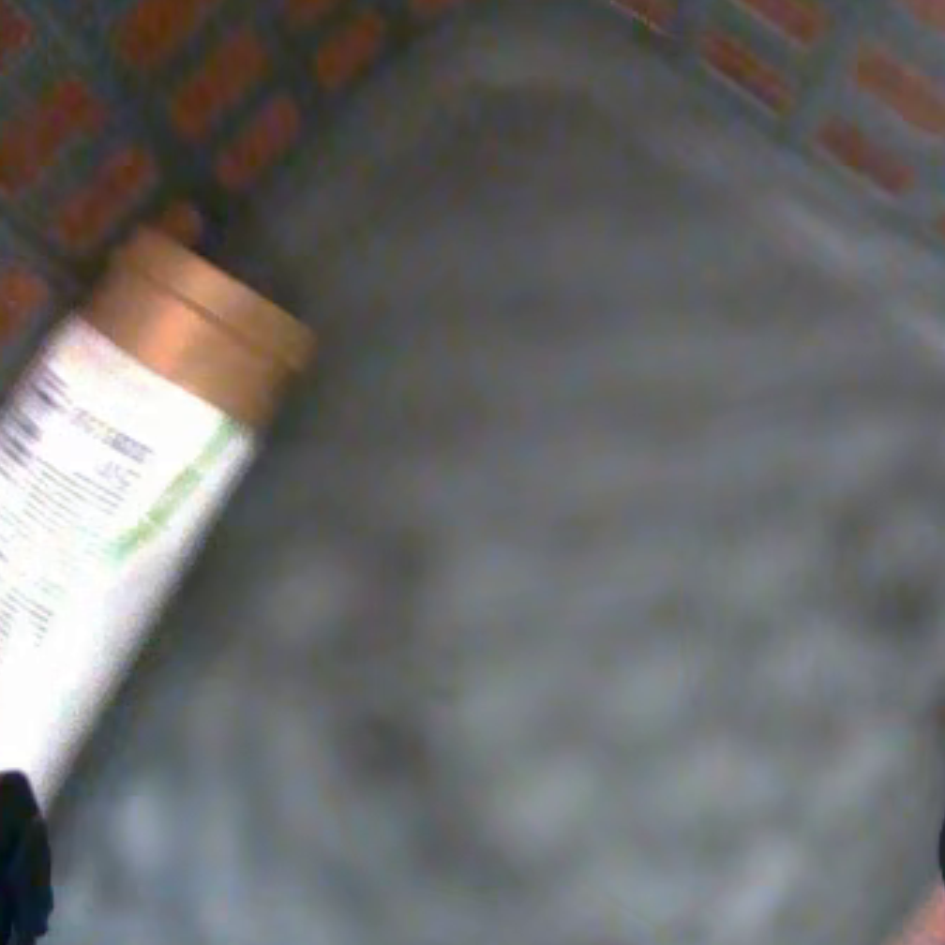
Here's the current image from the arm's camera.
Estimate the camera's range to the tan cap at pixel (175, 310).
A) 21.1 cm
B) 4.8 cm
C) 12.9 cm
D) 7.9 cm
A
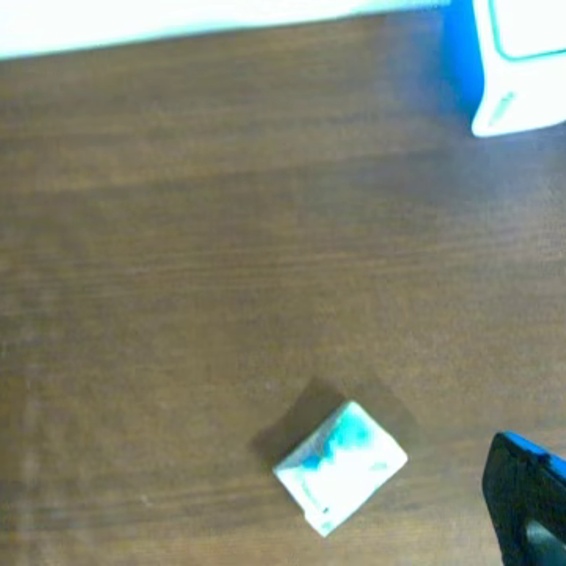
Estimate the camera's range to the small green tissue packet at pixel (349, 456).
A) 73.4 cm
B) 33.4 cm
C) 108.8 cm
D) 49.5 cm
B
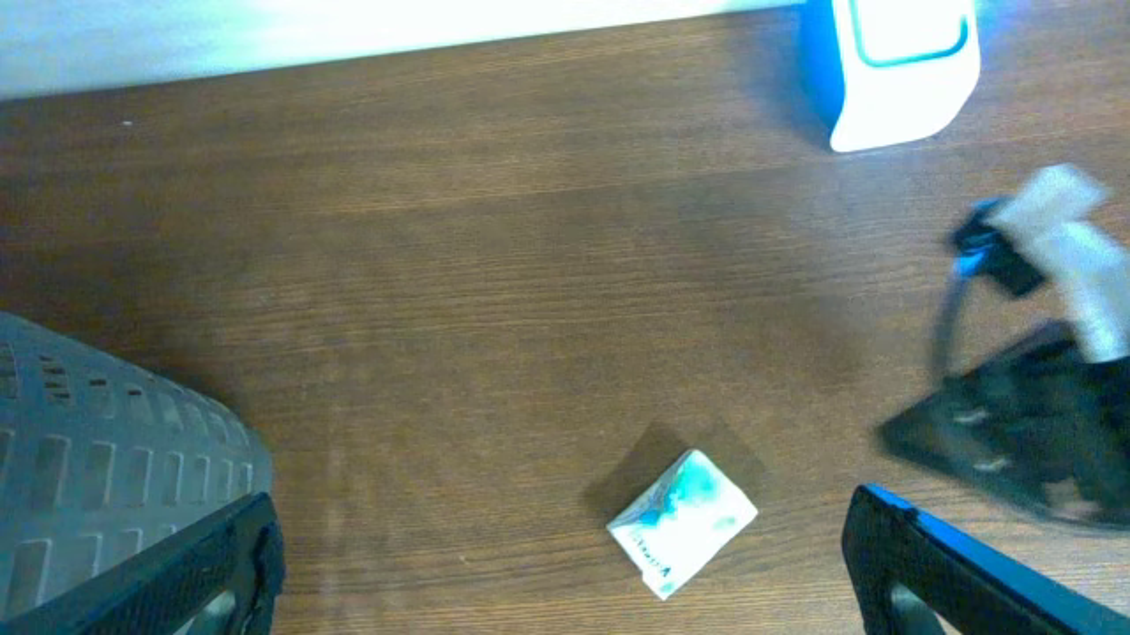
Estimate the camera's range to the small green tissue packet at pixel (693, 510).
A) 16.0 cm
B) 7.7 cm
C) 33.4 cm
C
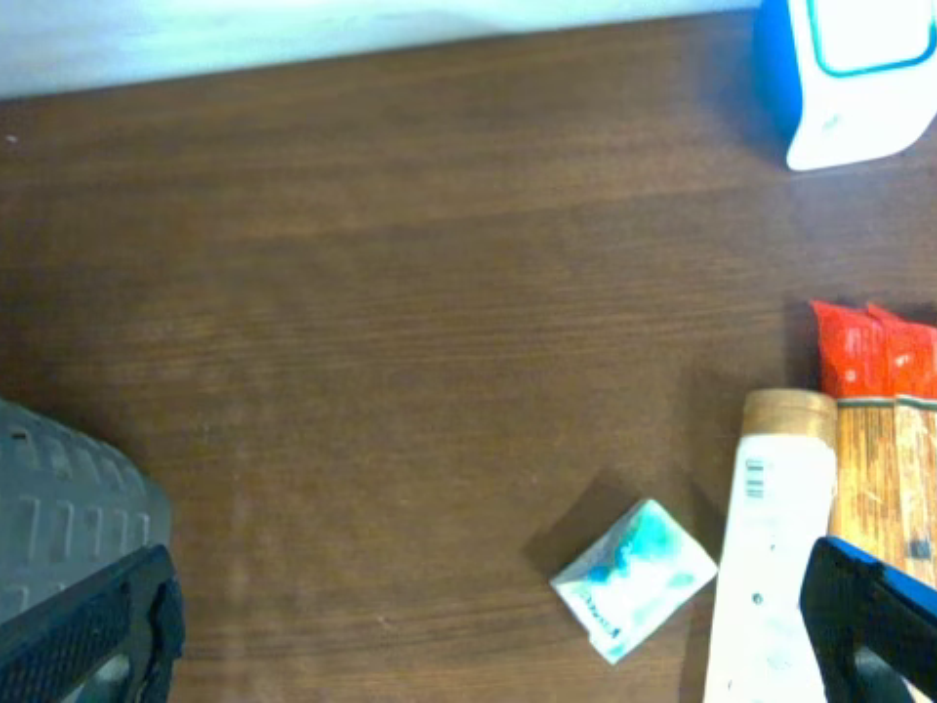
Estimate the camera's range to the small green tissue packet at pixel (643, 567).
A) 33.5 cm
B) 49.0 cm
A
